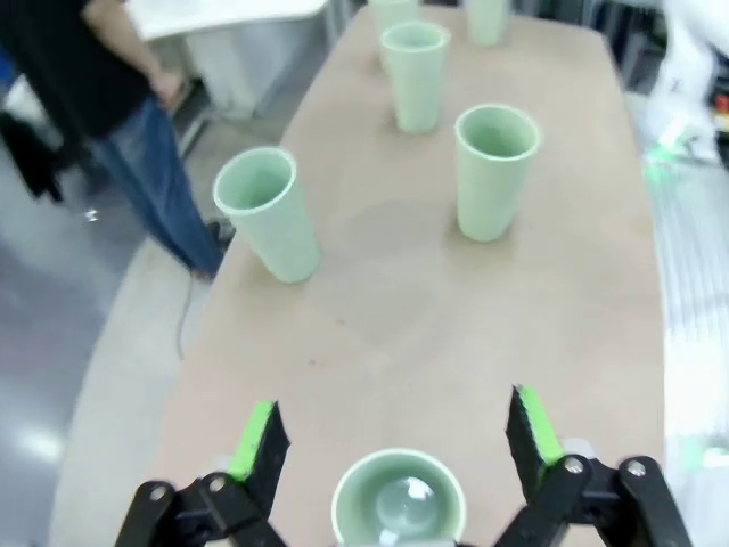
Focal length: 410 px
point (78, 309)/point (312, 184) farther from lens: point (78, 309)
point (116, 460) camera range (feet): 4.4
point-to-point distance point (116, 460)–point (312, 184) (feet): 4.7
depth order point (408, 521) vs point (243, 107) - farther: point (243, 107)
